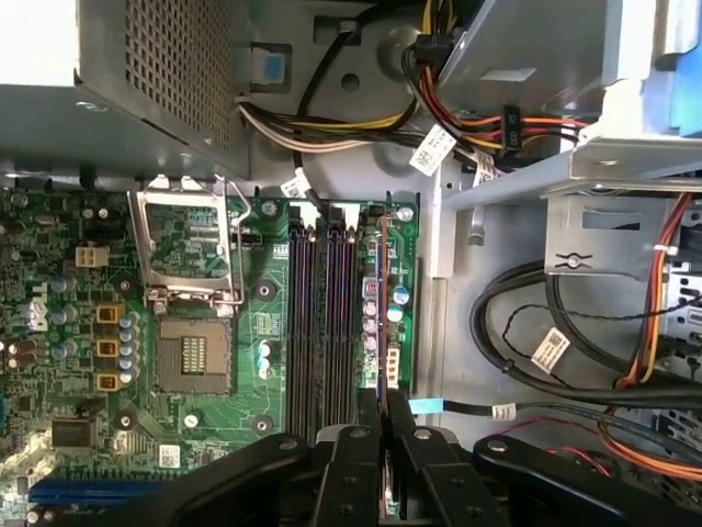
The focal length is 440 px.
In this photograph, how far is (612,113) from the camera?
86mm

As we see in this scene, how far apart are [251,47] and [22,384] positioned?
22.2cm

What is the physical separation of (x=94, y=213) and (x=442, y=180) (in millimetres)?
185

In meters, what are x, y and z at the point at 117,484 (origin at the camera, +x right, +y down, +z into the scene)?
(-0.129, 0.120, 0.237)

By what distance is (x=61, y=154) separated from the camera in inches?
6.77

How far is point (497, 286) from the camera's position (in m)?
0.239

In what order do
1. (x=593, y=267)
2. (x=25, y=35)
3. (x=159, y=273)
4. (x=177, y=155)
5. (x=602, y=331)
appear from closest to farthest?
(x=25, y=35), (x=177, y=155), (x=593, y=267), (x=159, y=273), (x=602, y=331)

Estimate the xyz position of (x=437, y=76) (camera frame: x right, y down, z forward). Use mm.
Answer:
(37, -83, 186)

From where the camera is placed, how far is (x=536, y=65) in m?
0.162

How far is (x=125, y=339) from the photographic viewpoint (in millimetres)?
226

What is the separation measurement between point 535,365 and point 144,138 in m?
0.221

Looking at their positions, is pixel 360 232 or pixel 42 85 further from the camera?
pixel 360 232

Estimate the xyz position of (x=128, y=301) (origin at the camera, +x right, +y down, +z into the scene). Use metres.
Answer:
(-0.120, 0.018, 0.232)

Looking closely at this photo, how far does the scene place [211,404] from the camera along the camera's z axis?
0.237m

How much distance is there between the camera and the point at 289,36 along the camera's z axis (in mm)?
233

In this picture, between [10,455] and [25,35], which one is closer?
[25,35]

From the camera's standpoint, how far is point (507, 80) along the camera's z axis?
17.8cm

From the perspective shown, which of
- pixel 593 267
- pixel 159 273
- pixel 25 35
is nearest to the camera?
pixel 25 35

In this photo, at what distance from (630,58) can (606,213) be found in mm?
127

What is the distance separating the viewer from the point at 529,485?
0.094 m

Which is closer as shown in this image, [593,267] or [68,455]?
[593,267]

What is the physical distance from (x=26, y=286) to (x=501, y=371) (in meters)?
0.262
